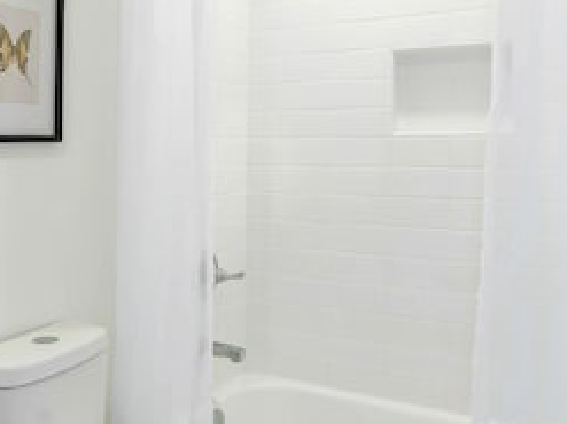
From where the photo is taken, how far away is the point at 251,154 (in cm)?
275

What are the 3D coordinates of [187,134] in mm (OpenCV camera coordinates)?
(-272, -218, 1859)

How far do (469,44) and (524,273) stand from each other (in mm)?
1178

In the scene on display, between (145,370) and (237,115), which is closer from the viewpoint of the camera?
(145,370)

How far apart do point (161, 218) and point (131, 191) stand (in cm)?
12

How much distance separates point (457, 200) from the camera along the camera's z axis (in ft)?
8.02

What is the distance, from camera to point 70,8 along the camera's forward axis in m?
1.81

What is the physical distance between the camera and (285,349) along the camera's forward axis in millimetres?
2740

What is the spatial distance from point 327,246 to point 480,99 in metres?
0.75

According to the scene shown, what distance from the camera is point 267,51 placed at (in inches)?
106

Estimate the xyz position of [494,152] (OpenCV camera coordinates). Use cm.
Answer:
(41, -12, 143)

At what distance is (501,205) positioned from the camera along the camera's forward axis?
1422mm

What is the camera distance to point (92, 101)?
191cm

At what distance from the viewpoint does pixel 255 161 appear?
274cm

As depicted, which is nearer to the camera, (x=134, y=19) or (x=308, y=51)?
(x=134, y=19)

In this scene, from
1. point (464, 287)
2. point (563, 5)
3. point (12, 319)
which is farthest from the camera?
point (464, 287)

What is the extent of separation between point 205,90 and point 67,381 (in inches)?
32.5

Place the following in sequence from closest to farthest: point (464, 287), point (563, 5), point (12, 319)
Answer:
point (563, 5), point (12, 319), point (464, 287)

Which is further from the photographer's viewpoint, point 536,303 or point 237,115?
point 237,115

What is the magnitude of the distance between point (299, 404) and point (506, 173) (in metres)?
1.53

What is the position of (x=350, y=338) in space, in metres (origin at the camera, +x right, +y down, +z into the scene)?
(0.23, 0.46, 2.63)

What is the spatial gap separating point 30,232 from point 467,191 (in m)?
1.46

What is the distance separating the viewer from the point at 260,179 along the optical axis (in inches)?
108
